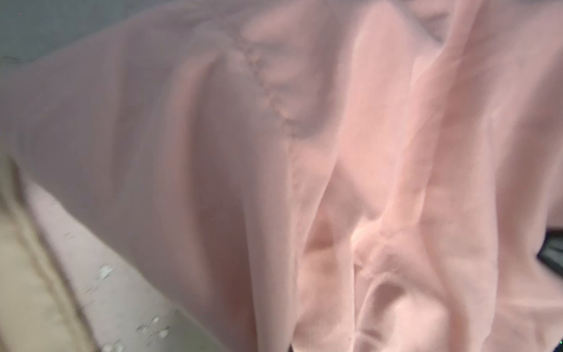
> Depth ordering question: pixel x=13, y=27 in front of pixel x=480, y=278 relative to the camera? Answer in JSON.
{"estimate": true}
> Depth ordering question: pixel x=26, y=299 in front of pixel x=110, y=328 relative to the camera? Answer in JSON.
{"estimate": true}
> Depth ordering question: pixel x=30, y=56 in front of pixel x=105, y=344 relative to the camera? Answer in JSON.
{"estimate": true}
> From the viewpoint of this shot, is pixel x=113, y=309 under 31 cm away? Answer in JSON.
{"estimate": true}
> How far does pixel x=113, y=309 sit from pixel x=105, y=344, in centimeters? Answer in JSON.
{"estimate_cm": 2.4}
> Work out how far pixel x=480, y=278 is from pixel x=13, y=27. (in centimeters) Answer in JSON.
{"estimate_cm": 27.0}
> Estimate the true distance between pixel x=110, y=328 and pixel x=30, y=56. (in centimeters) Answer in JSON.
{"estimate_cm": 15.0}
